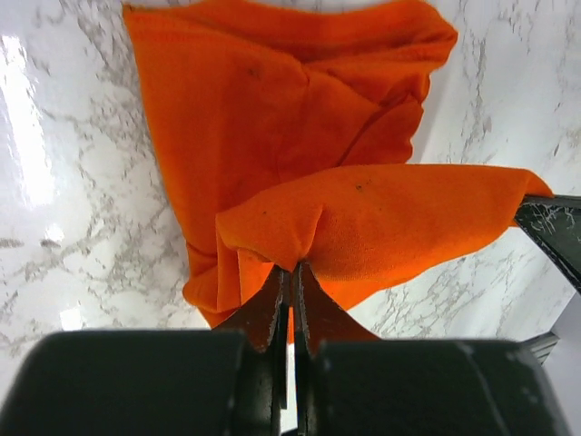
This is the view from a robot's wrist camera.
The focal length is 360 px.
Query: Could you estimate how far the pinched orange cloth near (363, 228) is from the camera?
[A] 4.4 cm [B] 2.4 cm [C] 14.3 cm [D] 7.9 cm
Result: C
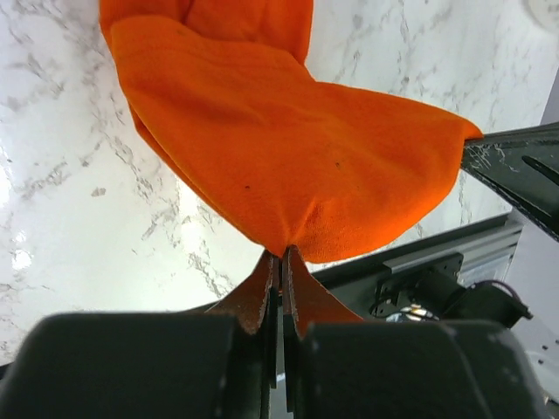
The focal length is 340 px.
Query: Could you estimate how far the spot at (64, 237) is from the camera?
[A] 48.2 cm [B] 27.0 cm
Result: B
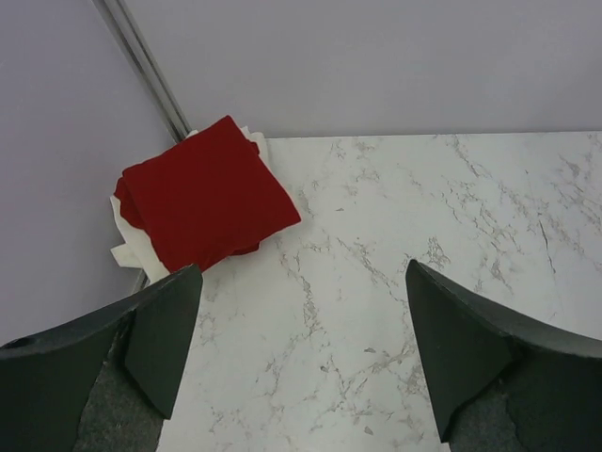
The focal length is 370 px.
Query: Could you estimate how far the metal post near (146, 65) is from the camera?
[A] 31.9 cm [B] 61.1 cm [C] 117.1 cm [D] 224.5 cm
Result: B
